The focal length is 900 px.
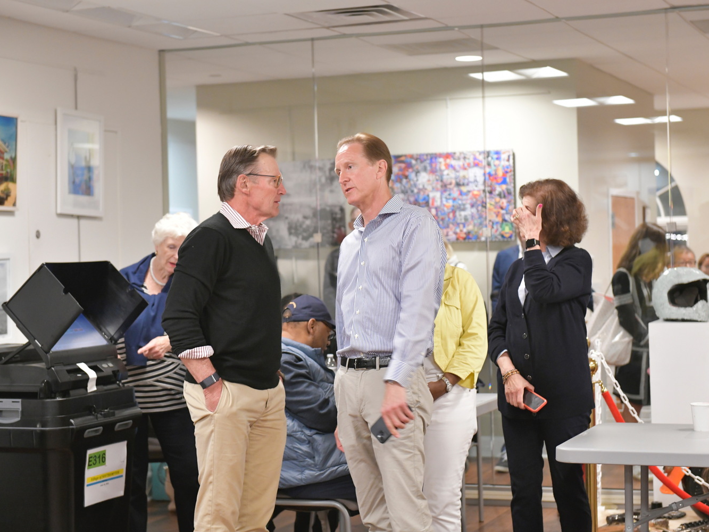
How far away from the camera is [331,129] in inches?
225

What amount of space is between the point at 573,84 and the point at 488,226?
0.96 meters

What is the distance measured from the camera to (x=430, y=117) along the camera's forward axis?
549 cm

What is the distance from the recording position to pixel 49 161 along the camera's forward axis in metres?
5.04

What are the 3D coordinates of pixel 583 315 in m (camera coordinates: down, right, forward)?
(0.17, 0.79, 3.09)

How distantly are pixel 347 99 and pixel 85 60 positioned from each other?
1605mm

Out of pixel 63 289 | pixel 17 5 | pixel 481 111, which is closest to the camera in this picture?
pixel 63 289

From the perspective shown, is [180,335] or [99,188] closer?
[180,335]

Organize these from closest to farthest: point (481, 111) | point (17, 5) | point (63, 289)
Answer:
point (63, 289), point (17, 5), point (481, 111)

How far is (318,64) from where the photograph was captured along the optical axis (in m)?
5.69

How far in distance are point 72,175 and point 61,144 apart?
20cm

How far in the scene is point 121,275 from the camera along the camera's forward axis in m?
3.44

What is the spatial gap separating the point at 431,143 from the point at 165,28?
173 centimetres

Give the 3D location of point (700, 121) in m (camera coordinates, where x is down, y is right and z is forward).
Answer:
(-0.81, 1.92, 5.00)

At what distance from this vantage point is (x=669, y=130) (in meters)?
5.06

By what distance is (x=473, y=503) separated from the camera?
17.6 feet

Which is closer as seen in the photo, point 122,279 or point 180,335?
point 180,335

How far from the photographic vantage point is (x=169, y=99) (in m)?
6.06

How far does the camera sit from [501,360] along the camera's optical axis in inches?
122

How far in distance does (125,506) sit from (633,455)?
195 cm

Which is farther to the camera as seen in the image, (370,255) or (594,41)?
(594,41)

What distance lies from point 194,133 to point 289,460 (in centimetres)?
324

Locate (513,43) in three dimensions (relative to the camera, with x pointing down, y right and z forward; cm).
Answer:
(-130, 93, 526)
